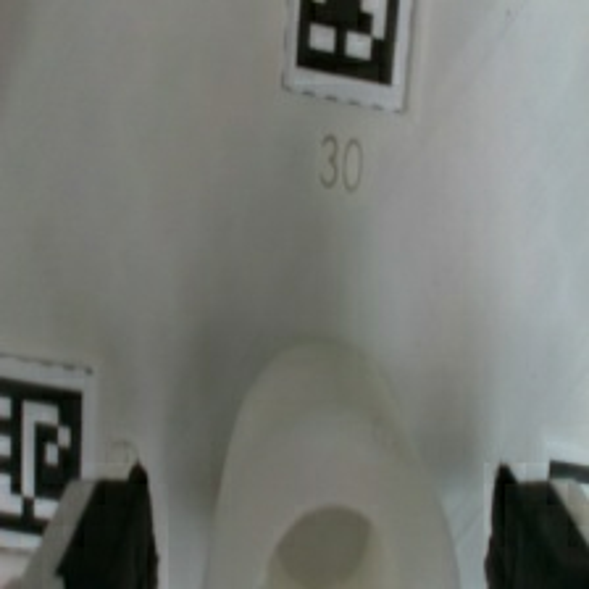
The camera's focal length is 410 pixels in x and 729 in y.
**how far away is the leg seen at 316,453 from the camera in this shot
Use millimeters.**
64 millimeters

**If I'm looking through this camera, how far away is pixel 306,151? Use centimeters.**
8.7 centimeters

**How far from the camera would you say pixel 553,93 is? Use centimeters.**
8.9 centimeters

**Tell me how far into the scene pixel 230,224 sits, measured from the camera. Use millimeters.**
87 millimeters

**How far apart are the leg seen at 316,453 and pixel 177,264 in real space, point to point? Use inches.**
1.6 inches

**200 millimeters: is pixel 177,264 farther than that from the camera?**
No

